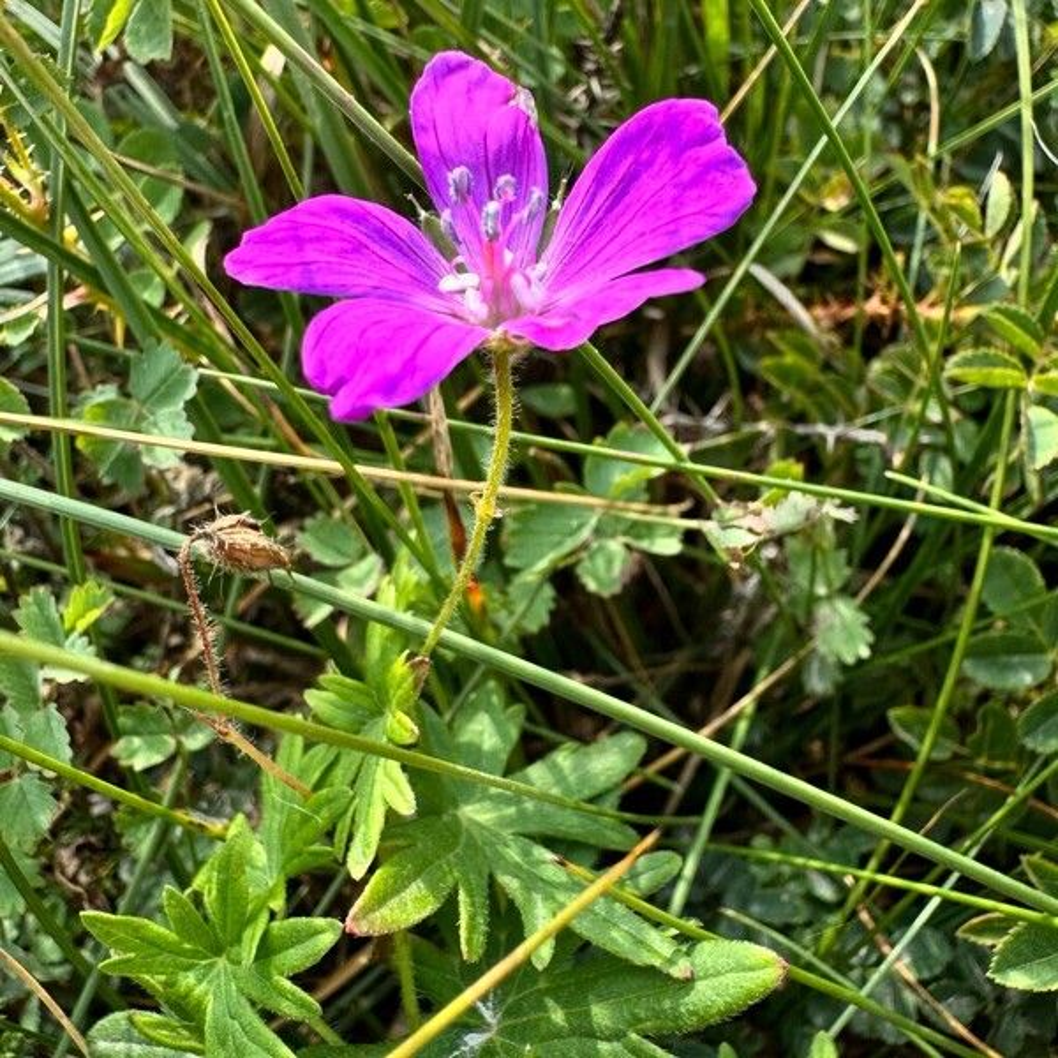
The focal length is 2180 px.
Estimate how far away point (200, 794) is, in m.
0.20
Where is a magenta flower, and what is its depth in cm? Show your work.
Pixel: (494, 237)
Opposite edges: (240, 279), (737, 157)
Apparent size = √((737 − 240)² + (279 − 157)²) = 512 px
Physical size ≈ 3.8 cm
Depth = focal length × physical size / apparent size = 2180 × 3.8 / 512 = 16.2 cm
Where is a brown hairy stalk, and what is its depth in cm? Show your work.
Pixel: (233, 558)
Opposite edges: (223, 515), (258, 766)
Apparent size = √((258 − 223)² + (766 − 515)²) = 253 px
Physical size ≈ 1.8 cm
Depth = focal length × physical size / apparent size = 2180 × 1.8 / 253 = 15.5 cm
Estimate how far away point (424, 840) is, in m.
0.17
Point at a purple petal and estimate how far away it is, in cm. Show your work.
Pixel: (341, 253)
Opposite edges: (231, 251), (445, 261)
Apparent size = √((445 − 231)² + (261 − 251)²) = 214 px
Physical size ≈ 1.6 cm
Depth = focal length × physical size / apparent size = 2180 × 1.6 / 214 = 16.3 cm
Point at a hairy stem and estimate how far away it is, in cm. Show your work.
Pixel: (484, 501)
Opposite edges: (427, 656), (508, 346)
Apparent size = √((508 − 427)² + (656 − 346)²) = 320 px
Physical size ≈ 2.3 cm
Depth = focal length × physical size / apparent size = 2180 × 2.3 / 320 = 15.7 cm
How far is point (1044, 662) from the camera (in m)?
0.19
